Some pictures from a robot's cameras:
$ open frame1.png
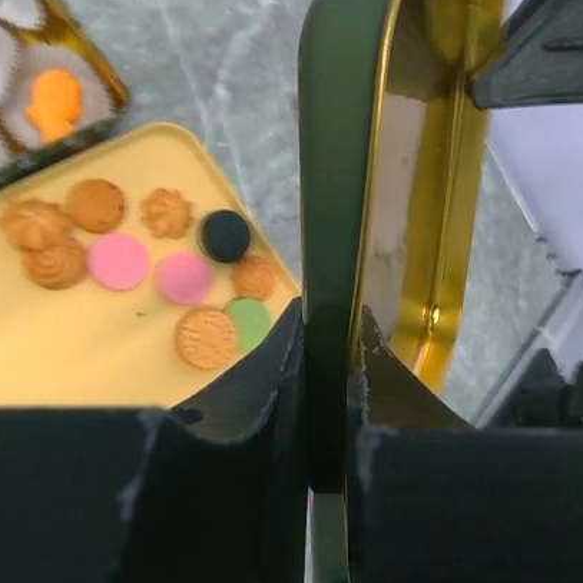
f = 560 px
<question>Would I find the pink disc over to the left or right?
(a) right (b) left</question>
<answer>b</answer>
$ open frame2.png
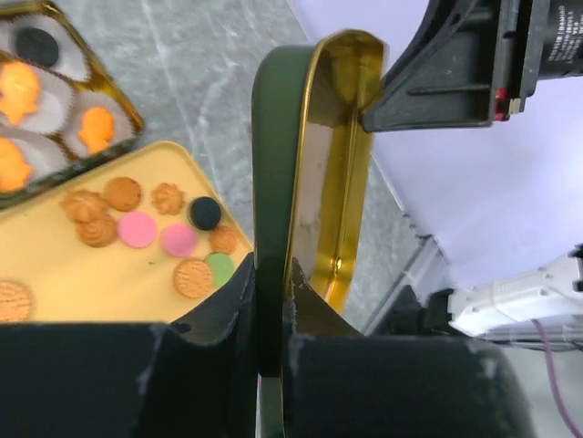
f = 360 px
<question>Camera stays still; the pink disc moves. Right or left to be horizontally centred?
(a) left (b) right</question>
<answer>b</answer>
